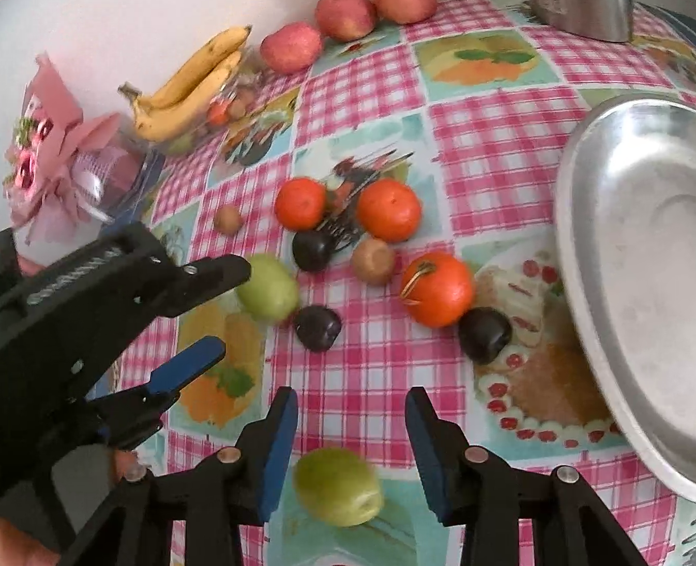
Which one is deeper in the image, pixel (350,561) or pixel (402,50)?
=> Pixel (402,50).
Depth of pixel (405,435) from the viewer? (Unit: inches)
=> About 5.7 inches.
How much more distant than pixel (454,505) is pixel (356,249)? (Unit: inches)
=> About 4.6 inches.
